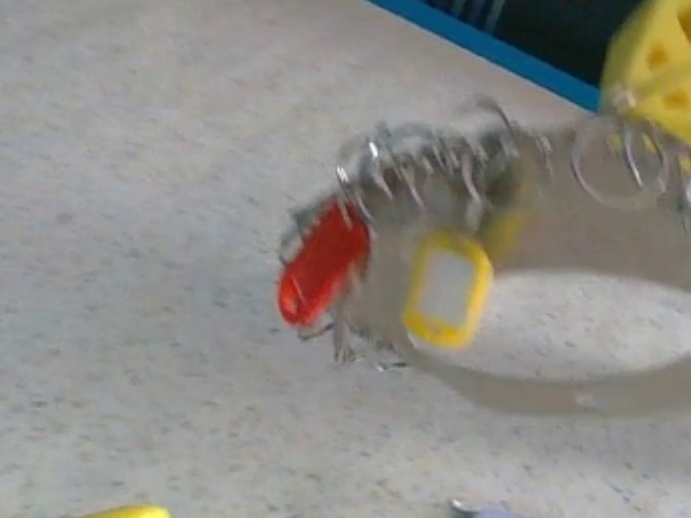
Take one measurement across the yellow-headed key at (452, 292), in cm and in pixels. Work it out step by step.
Physical size ≈ 2.1 cm
Edges: (411, 283), (485, 299)
Apparent size = √((485 − 411)² + (299 − 283)²) = 76 px
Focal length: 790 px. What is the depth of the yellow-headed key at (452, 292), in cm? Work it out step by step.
Depth = focal length × physical size / apparent size = 790 × 2.1 / 76 = 21.8 cm
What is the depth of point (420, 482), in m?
0.360
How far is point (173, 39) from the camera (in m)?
0.572
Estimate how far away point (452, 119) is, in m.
0.611
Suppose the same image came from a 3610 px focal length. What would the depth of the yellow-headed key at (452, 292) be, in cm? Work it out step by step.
Depth = focal length × physical size / apparent size = 3610 × 2.1 / 76 = 99.8 cm
